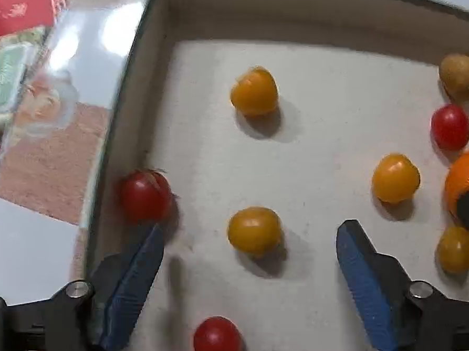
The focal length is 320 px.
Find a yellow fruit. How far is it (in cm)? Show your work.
Position in the image: (254, 230)
Endpoints: (232, 245), (279, 217)
Apparent span = sqrt((279 - 232)^2 + (245 - 217)^2) = 55 px
True span: about 2.1 cm
Depth = focal length * true span / apparent span = 320 * 2.1 / 55 = 12.2 cm
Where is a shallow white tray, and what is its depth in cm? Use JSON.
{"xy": [153, 75], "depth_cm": 15.4}
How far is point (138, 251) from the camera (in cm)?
9.2
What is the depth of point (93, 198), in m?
0.11
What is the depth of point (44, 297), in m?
0.13
